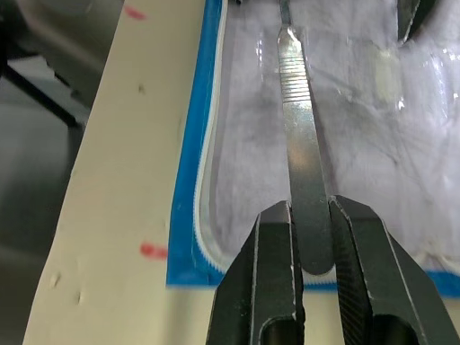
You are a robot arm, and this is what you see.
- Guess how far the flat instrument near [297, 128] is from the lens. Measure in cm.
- 12.2 centimetres.
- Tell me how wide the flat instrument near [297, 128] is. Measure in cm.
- Just about 1.1 centimetres.
